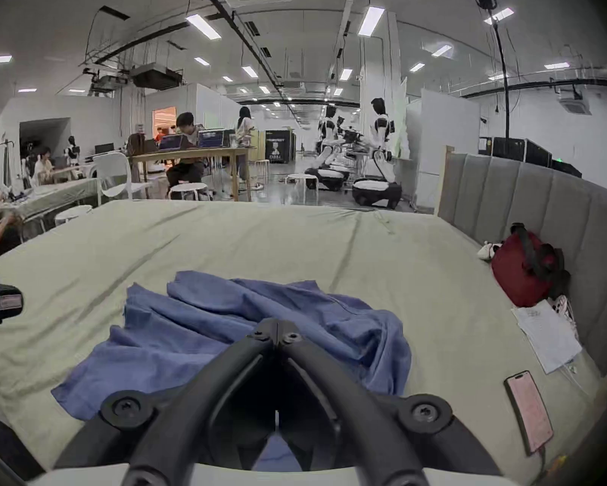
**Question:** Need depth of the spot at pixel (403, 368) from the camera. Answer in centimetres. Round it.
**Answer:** Roughly 24cm.

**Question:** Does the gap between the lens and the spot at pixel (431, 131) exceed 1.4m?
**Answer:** Yes.

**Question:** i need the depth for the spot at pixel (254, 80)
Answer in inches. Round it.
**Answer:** Roughly 250in.

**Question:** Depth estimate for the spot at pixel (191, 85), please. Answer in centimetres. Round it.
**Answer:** 484cm.

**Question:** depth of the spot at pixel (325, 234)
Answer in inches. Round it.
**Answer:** It's roughly 29in from the lens.

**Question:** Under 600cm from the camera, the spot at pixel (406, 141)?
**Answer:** Yes.

